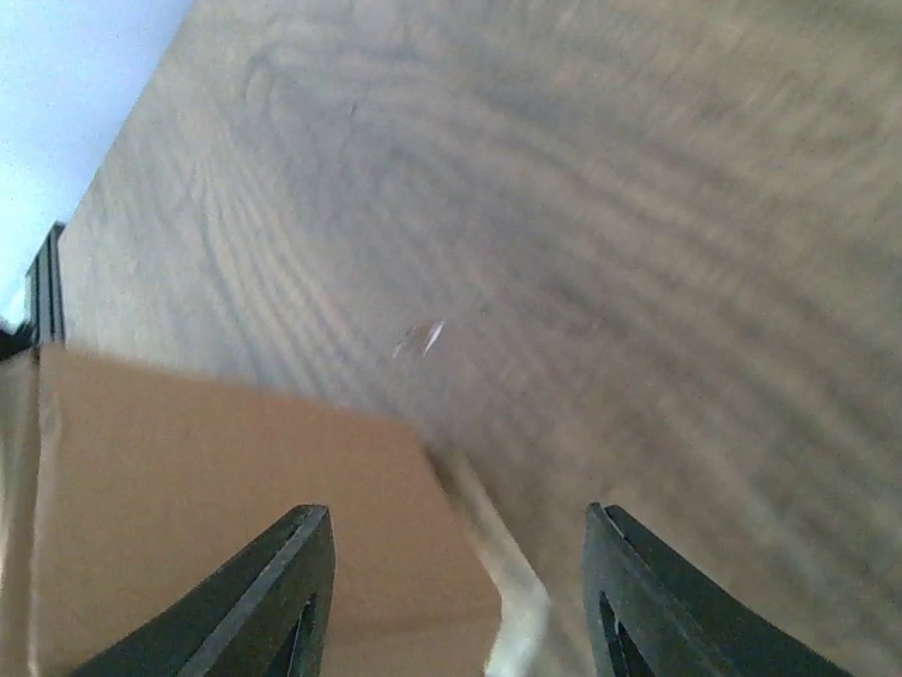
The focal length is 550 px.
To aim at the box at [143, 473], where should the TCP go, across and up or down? 59 millimetres to the left and 5 millimetres up
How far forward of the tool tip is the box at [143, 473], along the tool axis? Approximately 10 millimetres
